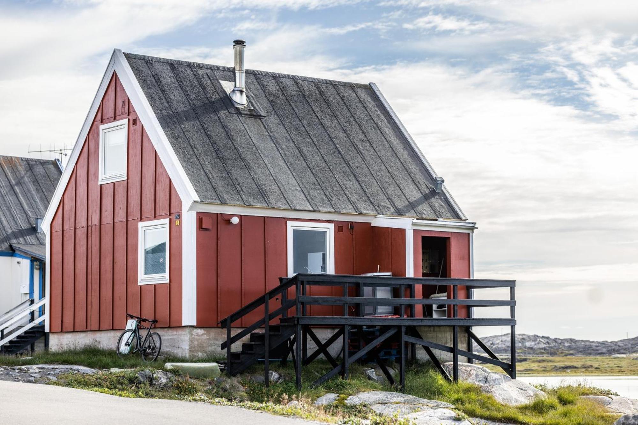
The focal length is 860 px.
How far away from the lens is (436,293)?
23.5m

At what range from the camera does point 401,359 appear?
18734mm

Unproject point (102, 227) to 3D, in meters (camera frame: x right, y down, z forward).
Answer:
(-5.68, 0.39, 22.61)

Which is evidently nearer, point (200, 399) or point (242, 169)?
point (200, 399)

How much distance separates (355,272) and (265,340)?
4.95m

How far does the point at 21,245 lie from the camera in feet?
106

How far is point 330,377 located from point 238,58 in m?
9.94

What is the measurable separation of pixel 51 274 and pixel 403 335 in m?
10.8

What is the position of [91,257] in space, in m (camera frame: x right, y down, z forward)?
(-6.02, 1.20, 22.83)

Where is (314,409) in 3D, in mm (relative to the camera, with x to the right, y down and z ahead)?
(-74, 3391, 14836)

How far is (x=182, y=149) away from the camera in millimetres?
20953

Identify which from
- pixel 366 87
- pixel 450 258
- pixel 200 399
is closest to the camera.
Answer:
pixel 200 399

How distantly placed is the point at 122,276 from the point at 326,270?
5.12m

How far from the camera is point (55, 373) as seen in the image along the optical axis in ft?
58.0

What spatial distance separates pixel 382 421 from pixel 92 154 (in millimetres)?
12725

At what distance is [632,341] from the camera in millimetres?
58250

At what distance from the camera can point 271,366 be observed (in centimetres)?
1962

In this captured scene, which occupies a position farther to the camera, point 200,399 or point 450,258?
point 450,258

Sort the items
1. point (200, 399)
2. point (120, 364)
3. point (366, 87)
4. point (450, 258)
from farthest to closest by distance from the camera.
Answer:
point (366, 87) > point (450, 258) > point (120, 364) > point (200, 399)

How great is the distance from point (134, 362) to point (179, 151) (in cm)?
522

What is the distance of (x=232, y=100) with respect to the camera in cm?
2358

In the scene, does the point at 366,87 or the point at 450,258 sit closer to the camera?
the point at 450,258

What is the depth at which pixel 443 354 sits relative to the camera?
22547 millimetres
